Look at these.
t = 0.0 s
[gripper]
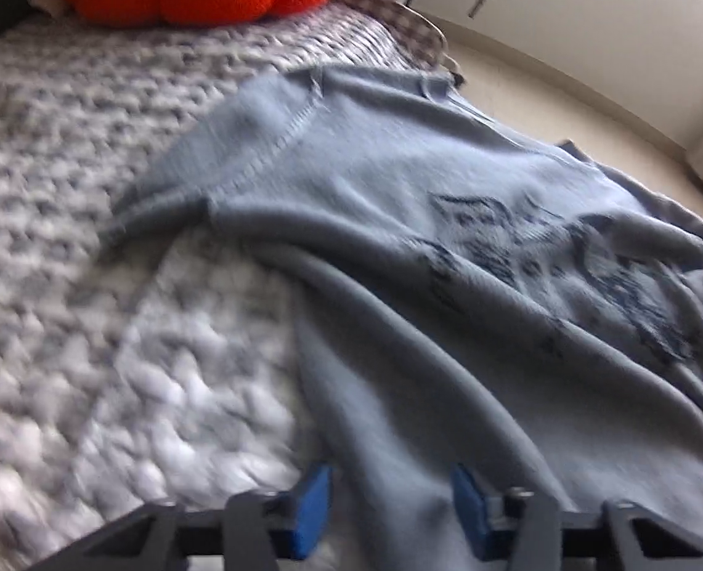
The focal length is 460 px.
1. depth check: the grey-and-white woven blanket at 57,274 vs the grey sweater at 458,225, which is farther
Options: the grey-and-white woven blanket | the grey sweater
the grey sweater
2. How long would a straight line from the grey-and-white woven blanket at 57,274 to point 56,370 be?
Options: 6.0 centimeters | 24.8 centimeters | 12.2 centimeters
6.0 centimeters
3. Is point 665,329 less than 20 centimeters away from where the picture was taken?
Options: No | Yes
No
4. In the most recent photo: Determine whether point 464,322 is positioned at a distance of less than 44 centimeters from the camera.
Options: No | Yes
Yes
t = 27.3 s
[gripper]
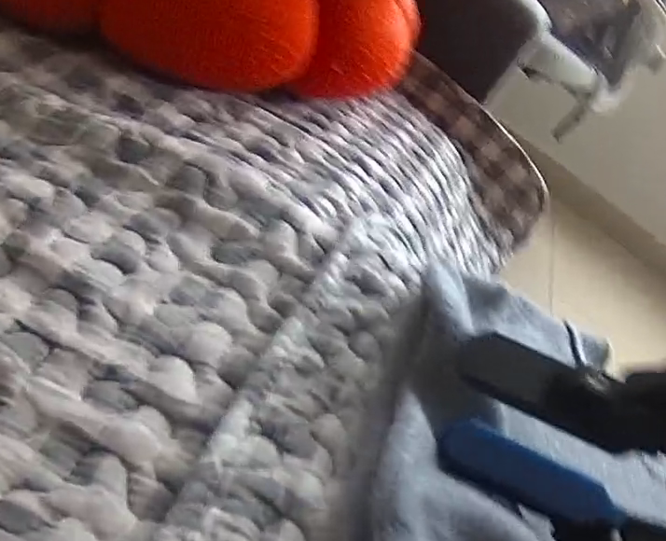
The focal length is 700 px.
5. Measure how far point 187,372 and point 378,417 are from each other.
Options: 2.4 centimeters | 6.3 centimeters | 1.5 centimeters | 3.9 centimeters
6.3 centimeters
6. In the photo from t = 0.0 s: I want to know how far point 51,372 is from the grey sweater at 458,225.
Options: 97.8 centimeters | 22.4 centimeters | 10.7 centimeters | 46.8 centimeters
22.4 centimeters
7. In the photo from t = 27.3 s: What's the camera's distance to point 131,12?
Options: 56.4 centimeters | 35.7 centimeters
35.7 centimeters
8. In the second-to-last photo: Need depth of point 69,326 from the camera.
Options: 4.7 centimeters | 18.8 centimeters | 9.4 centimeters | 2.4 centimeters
18.8 centimeters
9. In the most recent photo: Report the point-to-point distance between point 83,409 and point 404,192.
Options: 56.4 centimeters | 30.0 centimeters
30.0 centimeters
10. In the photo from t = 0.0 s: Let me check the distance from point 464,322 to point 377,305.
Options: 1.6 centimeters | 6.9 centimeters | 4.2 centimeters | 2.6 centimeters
4.2 centimeters
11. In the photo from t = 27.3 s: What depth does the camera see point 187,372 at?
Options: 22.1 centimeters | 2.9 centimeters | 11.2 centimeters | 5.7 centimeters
22.1 centimeters
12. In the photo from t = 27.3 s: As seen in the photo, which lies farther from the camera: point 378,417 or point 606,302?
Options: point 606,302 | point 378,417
point 606,302
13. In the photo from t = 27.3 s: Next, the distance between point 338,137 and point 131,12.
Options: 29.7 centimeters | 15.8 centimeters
15.8 centimeters
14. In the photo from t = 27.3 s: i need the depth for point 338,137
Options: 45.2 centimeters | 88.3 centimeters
45.2 centimeters
